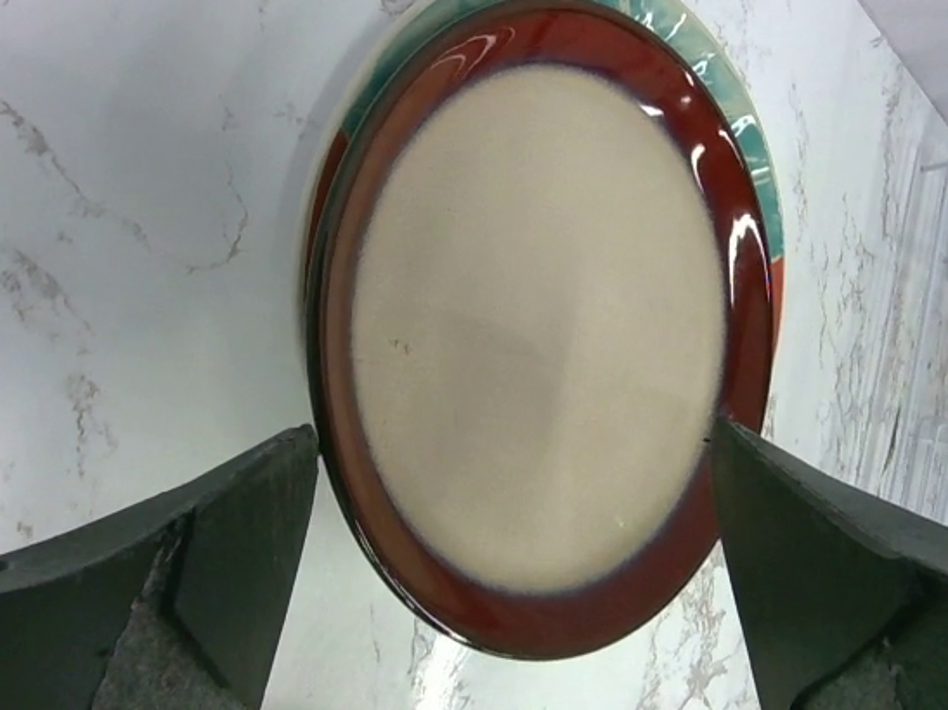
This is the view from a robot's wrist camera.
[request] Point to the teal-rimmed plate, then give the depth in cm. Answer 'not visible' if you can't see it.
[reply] 716,59, 25.7 centimetres
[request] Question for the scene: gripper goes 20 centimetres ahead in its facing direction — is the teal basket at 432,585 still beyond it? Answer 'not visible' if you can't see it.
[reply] not visible
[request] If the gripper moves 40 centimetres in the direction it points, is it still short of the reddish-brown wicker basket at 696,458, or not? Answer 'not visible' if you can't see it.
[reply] not visible
